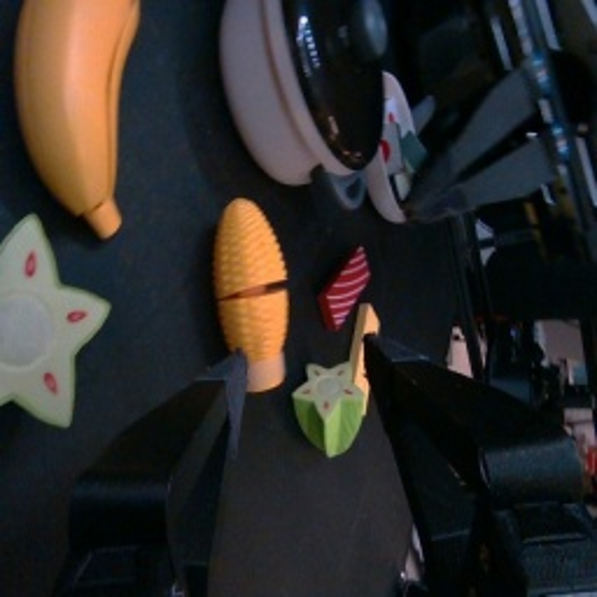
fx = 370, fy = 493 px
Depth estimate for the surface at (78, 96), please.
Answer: 13.4 cm
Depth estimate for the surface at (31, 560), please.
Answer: 13.7 cm
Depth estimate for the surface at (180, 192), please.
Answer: 19.9 cm
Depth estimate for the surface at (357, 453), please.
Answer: 32.4 cm
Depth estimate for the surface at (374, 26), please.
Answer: 20.7 cm
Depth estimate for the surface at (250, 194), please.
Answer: 24.2 cm
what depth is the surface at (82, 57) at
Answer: 13.5 cm
